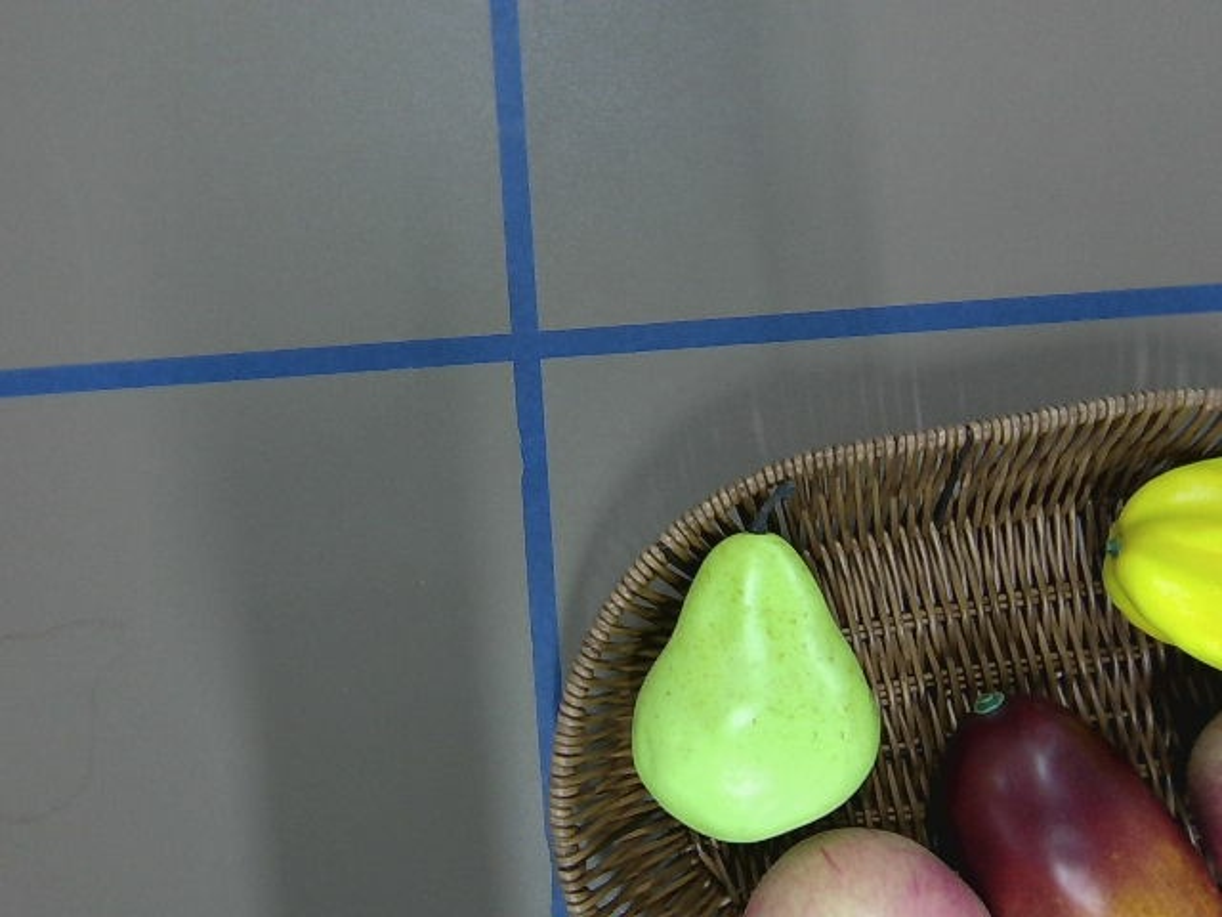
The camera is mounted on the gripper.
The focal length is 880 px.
checking depth order, the basket or the green pear nearer the camera? Tell me briefly.
The green pear is in front.
Tell me how wide the green pear is. Round it. Tell me briefly.
Around 7 cm across.
Depth estimate for the yellow fruit, please. Round it. Tell me briefly.
Close to 27 cm.
In three-dimensional space, how far apart are the green pear at (753, 700) and the yellow fruit at (1169, 554)? Round it. Tell me briefly.
It comes to 14 cm.
Can you tell how far the red mango is from the camera? Round it. Tell me briefly.
About 26 cm from the camera.
